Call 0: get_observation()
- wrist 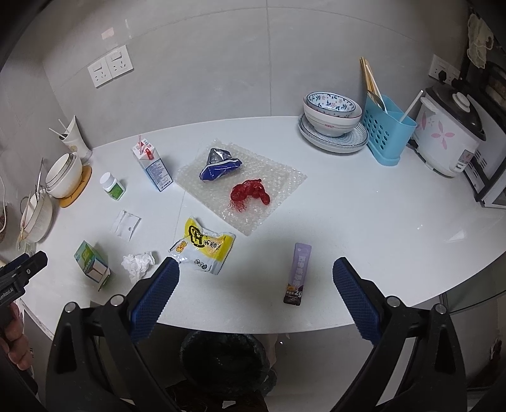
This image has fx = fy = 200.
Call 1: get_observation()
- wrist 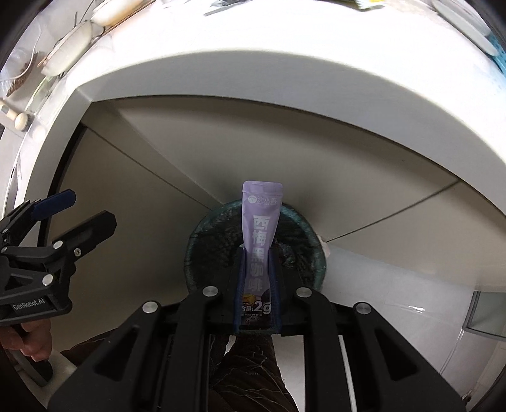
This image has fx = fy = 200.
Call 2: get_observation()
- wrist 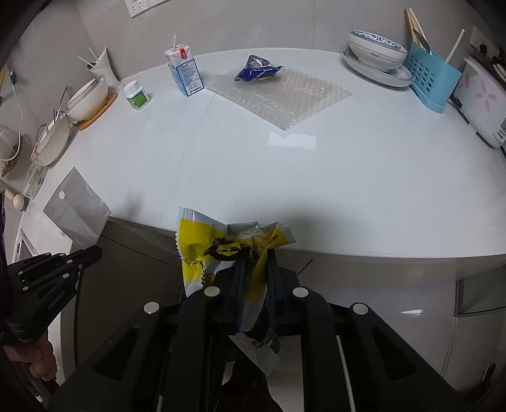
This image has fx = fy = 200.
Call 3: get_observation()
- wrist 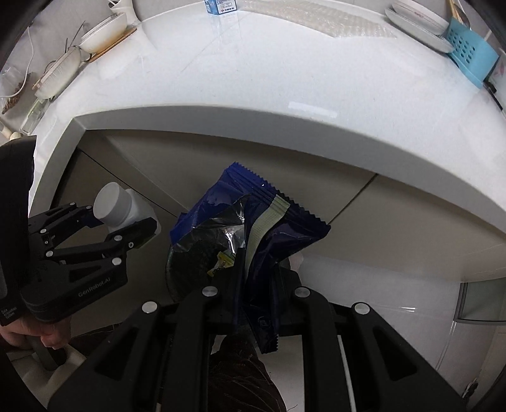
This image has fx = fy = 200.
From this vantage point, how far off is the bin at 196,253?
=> 51.4 cm
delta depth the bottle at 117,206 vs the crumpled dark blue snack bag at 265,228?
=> 3.1 cm
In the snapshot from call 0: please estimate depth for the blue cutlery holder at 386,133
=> 37.1 cm
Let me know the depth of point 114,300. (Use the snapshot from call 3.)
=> 36.6 cm
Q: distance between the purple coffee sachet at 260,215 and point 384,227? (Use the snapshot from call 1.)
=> 26.3 cm
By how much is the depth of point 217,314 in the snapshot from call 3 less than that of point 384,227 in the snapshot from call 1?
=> 20.9 cm
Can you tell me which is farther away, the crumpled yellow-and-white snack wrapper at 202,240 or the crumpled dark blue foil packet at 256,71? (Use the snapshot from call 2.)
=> the crumpled dark blue foil packet
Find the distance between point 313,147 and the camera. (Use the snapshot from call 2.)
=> 24.7 cm
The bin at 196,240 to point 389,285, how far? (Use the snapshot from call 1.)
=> 88.4 cm
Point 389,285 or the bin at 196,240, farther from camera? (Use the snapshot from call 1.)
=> point 389,285
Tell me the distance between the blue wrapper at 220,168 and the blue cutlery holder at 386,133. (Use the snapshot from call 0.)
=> 39.8 cm
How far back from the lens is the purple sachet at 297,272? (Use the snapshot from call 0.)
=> 29.6 cm
